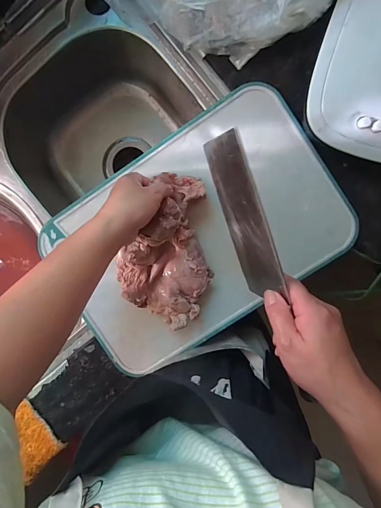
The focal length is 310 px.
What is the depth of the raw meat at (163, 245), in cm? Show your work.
Endpoints: (174, 173), (174, 330)
Actual span: about 21.1 cm
Apparent span = 330 - 173 = 157 px
Distance from the camera = focal length * actual span / apparent span = 310 * 21.1 / 157 = 41.7 cm
